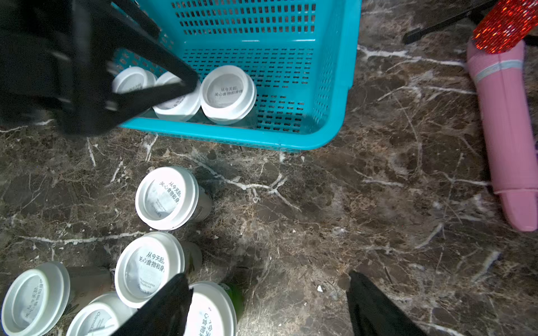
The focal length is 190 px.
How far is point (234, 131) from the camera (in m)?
0.185
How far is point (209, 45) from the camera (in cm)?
37.1
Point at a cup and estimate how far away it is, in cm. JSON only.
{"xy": [172, 202], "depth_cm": 22.4}
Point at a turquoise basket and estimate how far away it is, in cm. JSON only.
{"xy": [290, 41], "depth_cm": 33.3}
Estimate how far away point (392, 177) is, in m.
0.245
